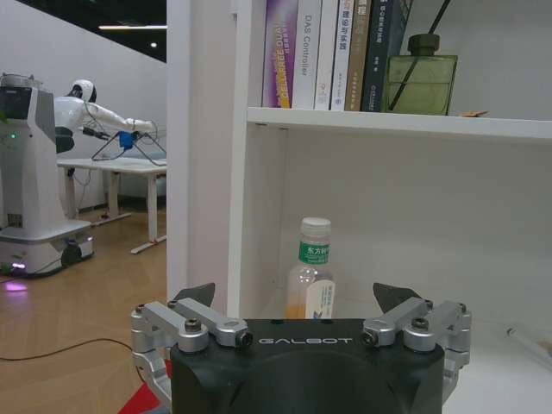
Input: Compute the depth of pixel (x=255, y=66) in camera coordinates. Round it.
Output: ~43 centimetres
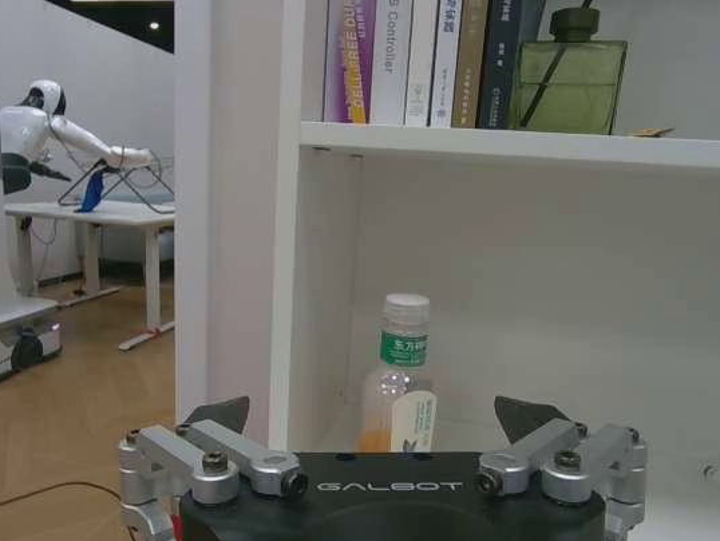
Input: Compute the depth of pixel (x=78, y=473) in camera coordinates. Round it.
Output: ~174 centimetres
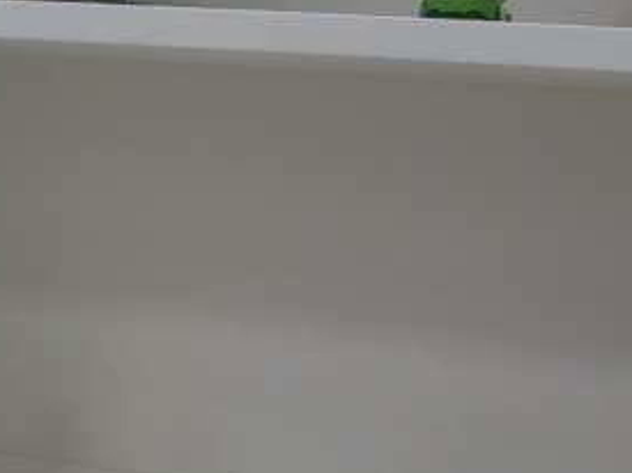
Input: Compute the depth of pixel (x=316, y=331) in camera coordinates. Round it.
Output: ~68 centimetres
